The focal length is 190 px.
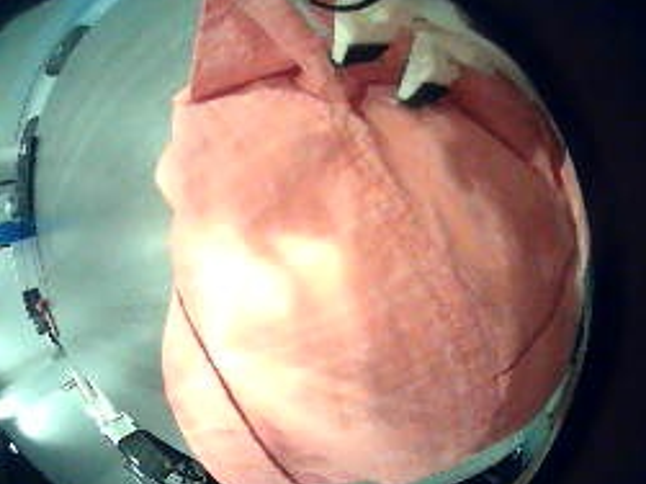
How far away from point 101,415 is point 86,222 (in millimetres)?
2934

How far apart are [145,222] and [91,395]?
10.470ft

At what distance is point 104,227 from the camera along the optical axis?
0.356 ft

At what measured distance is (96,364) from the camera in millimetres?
150

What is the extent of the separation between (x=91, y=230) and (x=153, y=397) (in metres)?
0.24

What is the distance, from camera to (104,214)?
0.11 metres

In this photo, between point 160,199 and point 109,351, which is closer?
point 160,199

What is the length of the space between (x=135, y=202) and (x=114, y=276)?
0.297 feet

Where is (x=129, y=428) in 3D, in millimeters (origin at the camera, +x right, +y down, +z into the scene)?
(-1562, 1683, 570)

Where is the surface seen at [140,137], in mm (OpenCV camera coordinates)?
(-128, -92, 97)

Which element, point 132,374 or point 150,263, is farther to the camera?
point 132,374

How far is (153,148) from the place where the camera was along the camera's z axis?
97 millimetres

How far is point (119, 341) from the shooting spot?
12.3 cm

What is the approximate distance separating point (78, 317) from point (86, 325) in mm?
47

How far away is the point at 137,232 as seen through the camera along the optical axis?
10.5cm

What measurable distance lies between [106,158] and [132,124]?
5.1cm

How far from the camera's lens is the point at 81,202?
0.11m

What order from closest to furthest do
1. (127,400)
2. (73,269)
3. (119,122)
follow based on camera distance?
1. (119,122)
2. (73,269)
3. (127,400)

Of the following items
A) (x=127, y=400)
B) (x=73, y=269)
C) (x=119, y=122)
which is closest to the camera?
(x=119, y=122)

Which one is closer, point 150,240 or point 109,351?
point 150,240

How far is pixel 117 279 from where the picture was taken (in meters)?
0.11

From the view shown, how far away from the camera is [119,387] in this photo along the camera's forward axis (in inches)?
5.63

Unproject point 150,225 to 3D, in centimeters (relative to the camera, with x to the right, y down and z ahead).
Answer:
(-12.1, -1.8, 10.3)
